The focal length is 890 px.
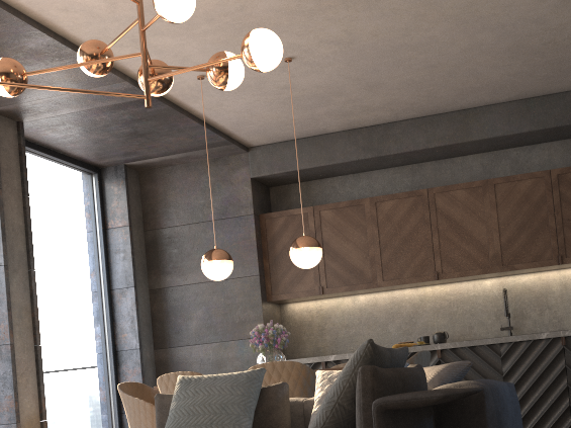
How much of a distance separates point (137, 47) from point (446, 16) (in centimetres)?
209

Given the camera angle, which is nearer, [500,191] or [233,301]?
[500,191]

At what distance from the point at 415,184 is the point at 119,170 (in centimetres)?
289

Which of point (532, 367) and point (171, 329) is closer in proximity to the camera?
point (532, 367)

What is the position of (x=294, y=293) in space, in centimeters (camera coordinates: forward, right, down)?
(868, 9, 77)

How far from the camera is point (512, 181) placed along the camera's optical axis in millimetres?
8118

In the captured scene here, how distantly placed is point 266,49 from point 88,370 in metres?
5.00

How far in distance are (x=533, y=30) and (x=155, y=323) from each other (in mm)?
4615

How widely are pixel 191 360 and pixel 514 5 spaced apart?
15.1 feet

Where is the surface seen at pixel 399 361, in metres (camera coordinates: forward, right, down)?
(3.43, 0.44, 0.57)

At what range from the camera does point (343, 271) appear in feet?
28.1

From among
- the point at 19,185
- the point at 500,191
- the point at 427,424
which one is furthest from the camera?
the point at 500,191

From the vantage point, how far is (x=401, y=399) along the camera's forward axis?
2.83 m

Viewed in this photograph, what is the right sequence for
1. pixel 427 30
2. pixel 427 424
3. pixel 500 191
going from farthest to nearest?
1. pixel 500 191
2. pixel 427 30
3. pixel 427 424

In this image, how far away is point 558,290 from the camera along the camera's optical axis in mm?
8140

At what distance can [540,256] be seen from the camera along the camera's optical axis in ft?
26.0

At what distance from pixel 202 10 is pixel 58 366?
11.8ft

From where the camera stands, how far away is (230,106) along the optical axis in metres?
7.74

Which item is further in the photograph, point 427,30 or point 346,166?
point 346,166

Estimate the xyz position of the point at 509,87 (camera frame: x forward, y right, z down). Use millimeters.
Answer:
(7741, 1919, -1074)

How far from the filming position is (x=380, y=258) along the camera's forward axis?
332 inches

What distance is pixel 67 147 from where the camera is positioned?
8.35 m

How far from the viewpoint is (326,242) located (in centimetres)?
866
